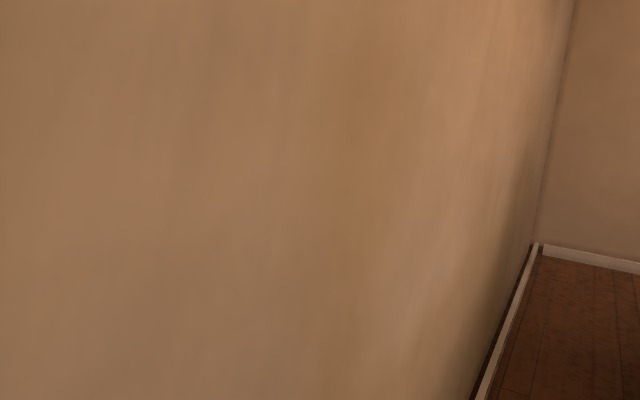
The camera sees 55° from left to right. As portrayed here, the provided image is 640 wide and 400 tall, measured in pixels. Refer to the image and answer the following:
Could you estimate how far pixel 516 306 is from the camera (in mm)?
3244

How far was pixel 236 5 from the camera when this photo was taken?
42.1cm

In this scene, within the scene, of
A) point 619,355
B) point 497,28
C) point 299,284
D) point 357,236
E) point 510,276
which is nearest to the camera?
point 299,284

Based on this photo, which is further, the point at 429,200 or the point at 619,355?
the point at 619,355

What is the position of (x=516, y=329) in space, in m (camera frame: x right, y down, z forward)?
(1.012, 0.667, 3.149)

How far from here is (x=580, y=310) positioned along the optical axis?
11.456 feet

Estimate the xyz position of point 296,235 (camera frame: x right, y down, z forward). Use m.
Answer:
(-0.023, 0.034, 0.587)

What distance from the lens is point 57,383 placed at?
0.330 meters

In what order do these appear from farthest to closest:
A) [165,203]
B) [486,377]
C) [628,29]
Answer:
[628,29]
[486,377]
[165,203]

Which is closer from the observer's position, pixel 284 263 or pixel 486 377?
pixel 284 263

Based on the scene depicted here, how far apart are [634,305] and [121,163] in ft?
12.852

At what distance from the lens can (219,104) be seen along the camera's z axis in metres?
0.424

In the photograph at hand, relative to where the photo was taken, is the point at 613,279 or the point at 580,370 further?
the point at 613,279

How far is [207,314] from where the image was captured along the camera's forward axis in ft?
1.513

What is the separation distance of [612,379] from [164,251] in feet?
9.260

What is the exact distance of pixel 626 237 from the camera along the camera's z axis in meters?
4.277

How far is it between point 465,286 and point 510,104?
2.000 feet

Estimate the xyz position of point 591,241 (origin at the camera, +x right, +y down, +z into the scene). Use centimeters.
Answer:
(194.3, 29.7, 437.5)

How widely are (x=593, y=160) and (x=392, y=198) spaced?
12.674 ft

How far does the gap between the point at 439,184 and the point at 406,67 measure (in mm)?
385

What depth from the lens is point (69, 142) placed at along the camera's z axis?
12.08 inches

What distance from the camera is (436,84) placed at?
990 millimetres

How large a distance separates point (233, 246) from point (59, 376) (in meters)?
0.175
